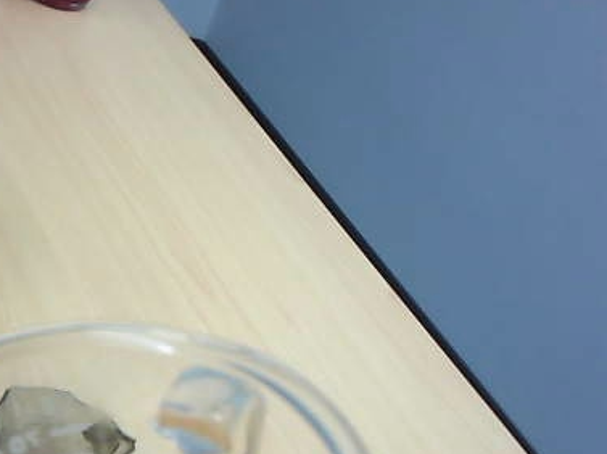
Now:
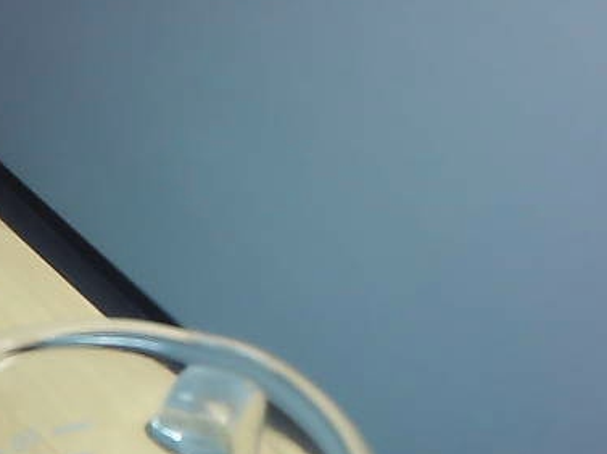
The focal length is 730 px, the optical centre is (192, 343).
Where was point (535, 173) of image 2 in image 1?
out of view
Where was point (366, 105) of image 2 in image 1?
out of view
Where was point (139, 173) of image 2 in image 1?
[412, 156]
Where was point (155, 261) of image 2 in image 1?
[409, 251]
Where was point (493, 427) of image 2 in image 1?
out of view
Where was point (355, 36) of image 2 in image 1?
out of view
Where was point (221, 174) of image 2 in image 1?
[506, 169]
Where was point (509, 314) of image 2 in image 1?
out of view
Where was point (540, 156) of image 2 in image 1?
out of view
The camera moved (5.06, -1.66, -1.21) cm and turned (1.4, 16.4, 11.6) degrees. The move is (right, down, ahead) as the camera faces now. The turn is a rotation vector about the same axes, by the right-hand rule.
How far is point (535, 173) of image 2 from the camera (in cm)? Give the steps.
Same point in image 1: out of view, so can't triangulate
Depth by eye ≈ 135.0 cm
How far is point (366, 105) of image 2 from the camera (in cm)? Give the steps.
Same point in image 1: out of view, so can't triangulate
Depth by eye ≈ 146.7 cm
